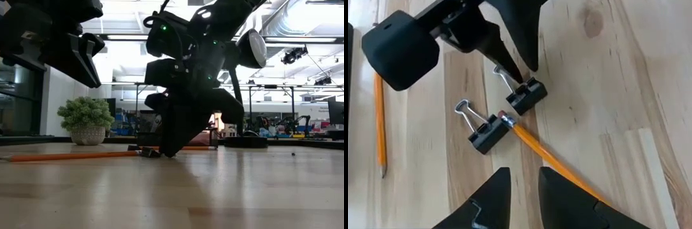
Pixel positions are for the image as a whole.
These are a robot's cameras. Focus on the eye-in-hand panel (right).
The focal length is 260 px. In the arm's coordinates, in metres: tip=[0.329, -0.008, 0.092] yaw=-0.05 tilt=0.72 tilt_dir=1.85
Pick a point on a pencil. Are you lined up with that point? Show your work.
Pencil: at (555, 161)
Where the gripper would land if lowered vertically: (555, 199)
Gap right in the image ≈ 0.003 m
Gap up in the image ≈ 0.030 m
Image right, in the arm's axes = (cos(yaw), sin(yaw)) = (cos(-0.05), sin(-0.05)) = (0.999, -0.050)
Image up, in the arm's axes = (-sin(yaw), cos(yaw)) = (0.050, 0.999)
Move = gap right · image right + gap up · image up = 0.003 · (0.999, -0.050) + 0.030 · (0.050, 0.999) = (0.004, 0.030) m
Target = tip + move = (0.329, -0.008) + (0.004, 0.030) = (0.333, 0.022) m
Length of the move = √(0.004² + 0.030²) = 0.030 m
Lined up (within 0.02 m)? 0.030 ≥ 0.02, so no
